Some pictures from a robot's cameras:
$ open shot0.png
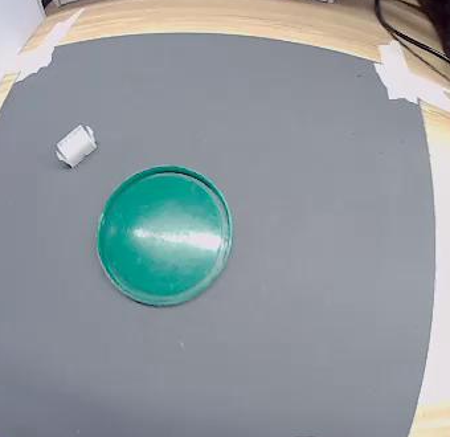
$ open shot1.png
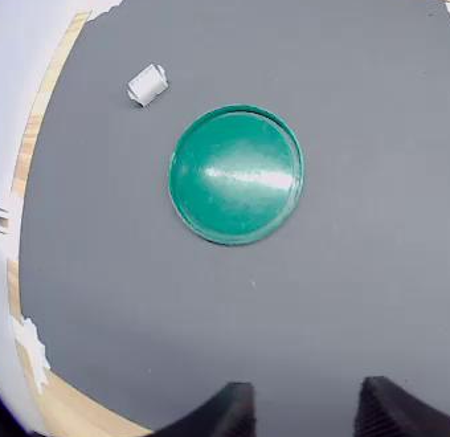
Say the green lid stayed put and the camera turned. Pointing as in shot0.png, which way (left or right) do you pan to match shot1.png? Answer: left
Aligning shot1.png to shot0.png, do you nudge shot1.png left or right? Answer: left
